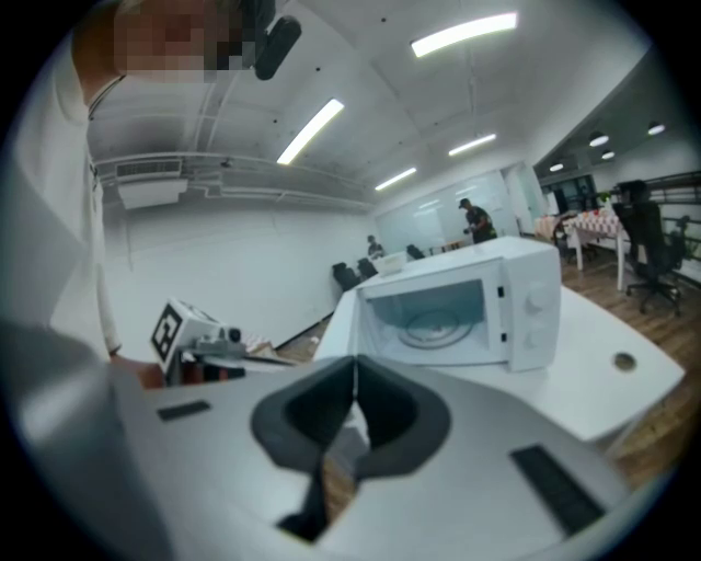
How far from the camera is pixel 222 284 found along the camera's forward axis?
2.327 meters

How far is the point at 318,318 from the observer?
358.7 centimetres

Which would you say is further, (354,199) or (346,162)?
(354,199)

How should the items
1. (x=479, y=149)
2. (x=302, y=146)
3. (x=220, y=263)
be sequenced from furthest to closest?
(x=479, y=149) → (x=220, y=263) → (x=302, y=146)

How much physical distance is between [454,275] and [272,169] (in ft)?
13.031

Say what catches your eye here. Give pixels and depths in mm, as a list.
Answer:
- microwave (460, 312): 498 mm

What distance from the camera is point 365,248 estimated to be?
544.1 cm

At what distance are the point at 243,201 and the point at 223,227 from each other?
73.8 centimetres

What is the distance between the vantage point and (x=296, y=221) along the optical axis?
368.4cm

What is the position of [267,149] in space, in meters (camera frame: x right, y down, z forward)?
(-1.716, -2.509, 2.552)

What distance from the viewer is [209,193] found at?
1973 millimetres

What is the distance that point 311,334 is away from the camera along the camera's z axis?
10.017 feet

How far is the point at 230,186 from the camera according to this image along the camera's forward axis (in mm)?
2155

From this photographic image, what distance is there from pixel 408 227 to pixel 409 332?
5.399 meters

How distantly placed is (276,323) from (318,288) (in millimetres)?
1237

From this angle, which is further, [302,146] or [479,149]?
[479,149]

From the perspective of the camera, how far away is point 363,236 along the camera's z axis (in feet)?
18.054

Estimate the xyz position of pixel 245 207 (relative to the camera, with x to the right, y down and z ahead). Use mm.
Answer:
(-2198, -1396, 2834)
